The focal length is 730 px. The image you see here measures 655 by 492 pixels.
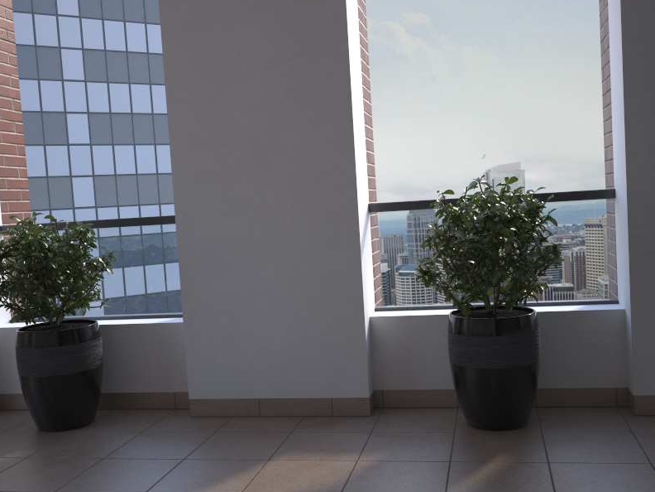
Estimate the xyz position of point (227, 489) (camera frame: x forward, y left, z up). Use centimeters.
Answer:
(294, 40, -97)

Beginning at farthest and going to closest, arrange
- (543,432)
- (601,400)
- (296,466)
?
1. (601,400)
2. (543,432)
3. (296,466)

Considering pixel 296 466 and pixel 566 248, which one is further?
pixel 566 248

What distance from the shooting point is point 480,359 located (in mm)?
3355

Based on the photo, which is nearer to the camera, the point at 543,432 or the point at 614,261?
the point at 543,432

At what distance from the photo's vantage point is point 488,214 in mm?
3171

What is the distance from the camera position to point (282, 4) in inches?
148

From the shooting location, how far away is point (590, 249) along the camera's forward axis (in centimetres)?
384

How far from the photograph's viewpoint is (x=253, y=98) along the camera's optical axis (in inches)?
151

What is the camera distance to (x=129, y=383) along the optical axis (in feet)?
14.0

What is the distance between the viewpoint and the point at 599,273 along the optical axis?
384 cm

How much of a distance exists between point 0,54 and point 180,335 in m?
2.15

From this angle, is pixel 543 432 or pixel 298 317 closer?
pixel 543 432

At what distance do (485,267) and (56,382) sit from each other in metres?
2.27

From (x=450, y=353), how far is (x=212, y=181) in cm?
153

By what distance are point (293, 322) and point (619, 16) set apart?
2.19 m

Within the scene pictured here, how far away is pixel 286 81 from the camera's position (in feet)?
12.4

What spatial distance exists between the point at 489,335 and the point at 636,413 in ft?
2.89

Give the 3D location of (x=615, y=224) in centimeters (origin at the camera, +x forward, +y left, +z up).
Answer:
(380, -151, 11)

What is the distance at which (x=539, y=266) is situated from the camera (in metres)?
3.26

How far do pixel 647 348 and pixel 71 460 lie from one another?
2772 millimetres

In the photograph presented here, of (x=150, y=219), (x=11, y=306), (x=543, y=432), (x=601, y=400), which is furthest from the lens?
(x=150, y=219)

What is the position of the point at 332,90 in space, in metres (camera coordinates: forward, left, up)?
(3.73, -0.02, 0.79)
